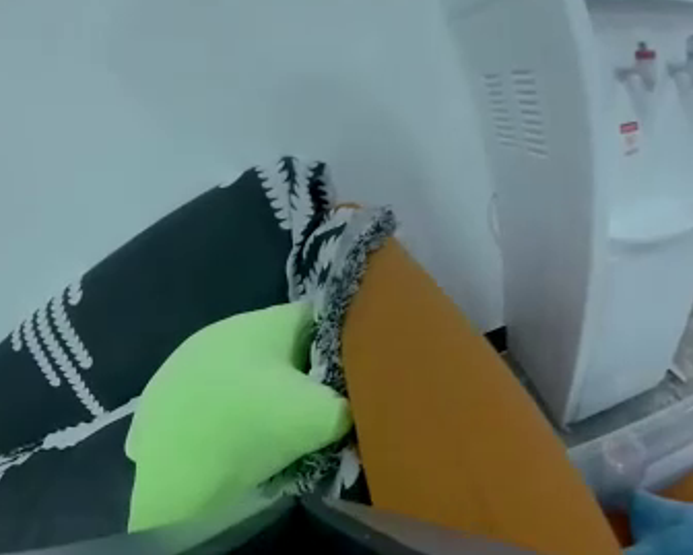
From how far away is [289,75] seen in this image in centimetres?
46.7

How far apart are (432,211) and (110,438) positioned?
0.752m

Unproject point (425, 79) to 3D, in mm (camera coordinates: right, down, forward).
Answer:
(136, -333, 501)

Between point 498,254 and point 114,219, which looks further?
point 498,254

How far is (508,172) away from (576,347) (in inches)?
12.23

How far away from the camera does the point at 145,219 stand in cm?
50.8

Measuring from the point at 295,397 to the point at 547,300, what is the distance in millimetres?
503

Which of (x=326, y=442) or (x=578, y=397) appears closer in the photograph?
(x=326, y=442)

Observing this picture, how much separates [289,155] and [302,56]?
15.9 cm

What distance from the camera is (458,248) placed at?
0.645 meters

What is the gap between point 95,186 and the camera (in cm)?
46.5

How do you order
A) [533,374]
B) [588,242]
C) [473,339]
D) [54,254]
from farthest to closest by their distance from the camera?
[533,374] > [54,254] > [588,242] > [473,339]

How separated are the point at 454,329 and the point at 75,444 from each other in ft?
2.620

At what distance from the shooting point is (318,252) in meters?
0.398

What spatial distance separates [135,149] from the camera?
0.459 meters

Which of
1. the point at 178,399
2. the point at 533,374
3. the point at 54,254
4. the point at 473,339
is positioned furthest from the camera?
the point at 533,374

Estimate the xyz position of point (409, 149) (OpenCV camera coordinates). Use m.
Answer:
(0.111, -0.224, 0.548)

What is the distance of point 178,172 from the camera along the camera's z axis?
49.1 cm

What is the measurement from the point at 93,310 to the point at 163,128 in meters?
0.354

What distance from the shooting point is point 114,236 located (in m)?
0.506

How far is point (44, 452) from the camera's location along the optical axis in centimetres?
48.2

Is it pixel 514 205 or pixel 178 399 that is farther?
pixel 514 205

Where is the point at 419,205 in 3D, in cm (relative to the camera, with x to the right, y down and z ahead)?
(13.7, -13.6, 59.3)
